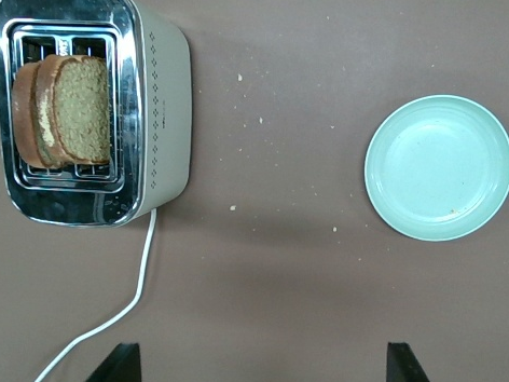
Were the toaster exchanged with an item placed at the very middle of the picture, in which direction, left or right, would the toaster be carried? right
If an object sitting exactly at the photo's centre swapped places with the toaster, which way would the toaster move, right or left? right
